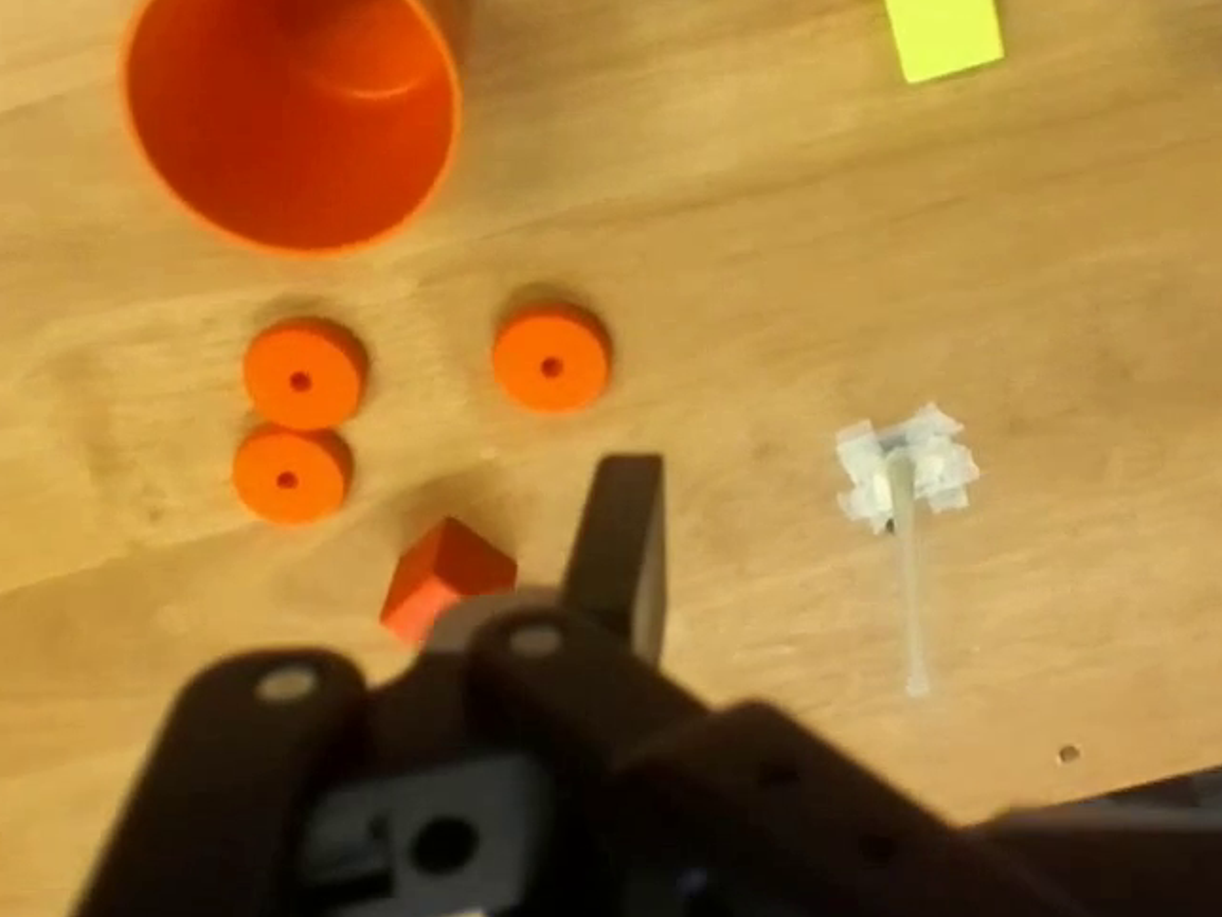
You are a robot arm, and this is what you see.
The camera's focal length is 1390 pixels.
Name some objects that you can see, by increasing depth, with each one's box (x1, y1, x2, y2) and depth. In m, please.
orange round disc: [243, 318, 368, 430]; 0.440 m
orange round disc: [493, 305, 610, 413]; 0.444 m
red block: [381, 517, 517, 648]; 0.453 m
orange round disc: [233, 426, 352, 525]; 0.454 m

